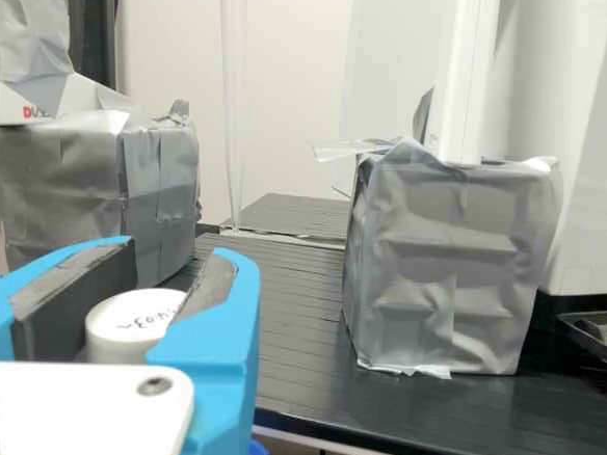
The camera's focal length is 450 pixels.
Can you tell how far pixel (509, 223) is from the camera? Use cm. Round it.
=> 23 centimeters
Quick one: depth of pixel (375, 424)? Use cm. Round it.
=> 20 centimeters
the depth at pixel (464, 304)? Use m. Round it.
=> 0.24 meters
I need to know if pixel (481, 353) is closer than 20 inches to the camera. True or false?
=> true
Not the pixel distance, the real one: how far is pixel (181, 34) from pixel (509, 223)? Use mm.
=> 1055 millimeters
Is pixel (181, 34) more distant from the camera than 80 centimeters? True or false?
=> true
